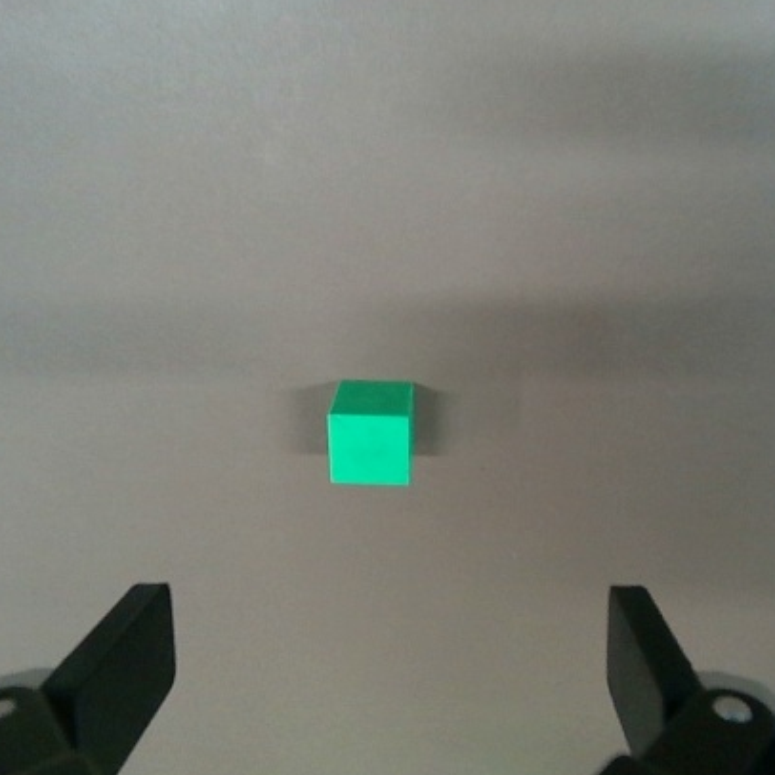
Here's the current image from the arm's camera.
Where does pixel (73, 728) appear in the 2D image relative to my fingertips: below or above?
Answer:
below
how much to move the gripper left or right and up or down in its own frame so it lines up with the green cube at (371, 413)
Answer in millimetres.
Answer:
left: 18, up: 24
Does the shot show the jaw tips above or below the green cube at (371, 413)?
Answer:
below
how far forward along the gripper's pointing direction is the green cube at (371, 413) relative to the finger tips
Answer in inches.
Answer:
5.8
